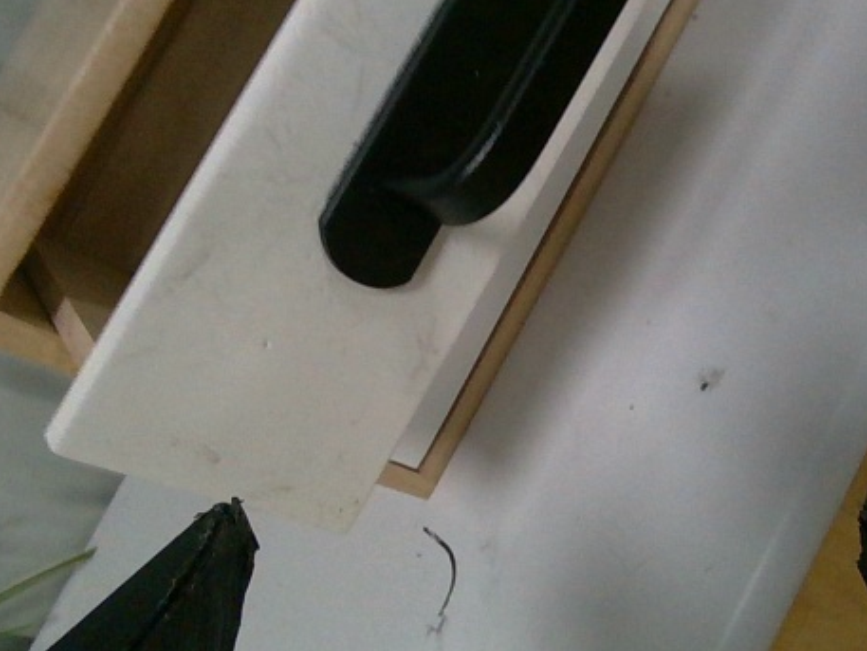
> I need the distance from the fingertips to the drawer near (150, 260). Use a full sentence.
Right now, the drawer near (150, 260) is 3.8 inches from the gripper tips.
